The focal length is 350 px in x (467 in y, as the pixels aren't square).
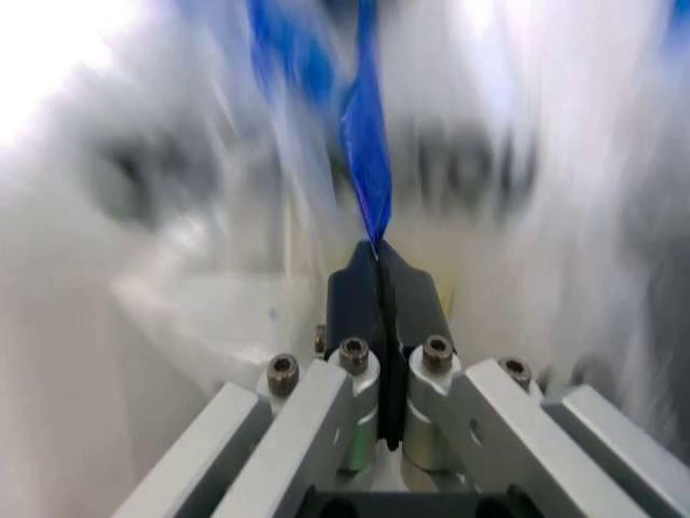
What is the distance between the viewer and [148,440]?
20.8 centimetres

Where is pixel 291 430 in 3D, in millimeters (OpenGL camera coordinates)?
(-10, -24, -67)

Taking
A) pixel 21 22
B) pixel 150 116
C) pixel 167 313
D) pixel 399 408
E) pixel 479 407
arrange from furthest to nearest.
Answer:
pixel 167 313
pixel 150 116
pixel 21 22
pixel 399 408
pixel 479 407

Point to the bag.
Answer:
(366, 140)

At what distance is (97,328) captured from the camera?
0.167m

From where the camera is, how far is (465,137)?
0.199m

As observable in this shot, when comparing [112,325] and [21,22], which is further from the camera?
[112,325]

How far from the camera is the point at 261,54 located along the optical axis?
16.1 centimetres

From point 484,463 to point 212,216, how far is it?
15.2 cm

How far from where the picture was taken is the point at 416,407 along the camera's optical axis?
3.46 inches

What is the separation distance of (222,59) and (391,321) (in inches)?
4.67

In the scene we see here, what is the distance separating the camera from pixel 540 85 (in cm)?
19.3

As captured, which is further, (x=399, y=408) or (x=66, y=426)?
(x=66, y=426)

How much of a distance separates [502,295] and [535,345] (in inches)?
1.64

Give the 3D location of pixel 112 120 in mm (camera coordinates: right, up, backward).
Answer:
(-93, 43, -140)

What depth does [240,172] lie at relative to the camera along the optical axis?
17.8cm

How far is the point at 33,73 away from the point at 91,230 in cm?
4.8

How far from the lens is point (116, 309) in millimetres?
169
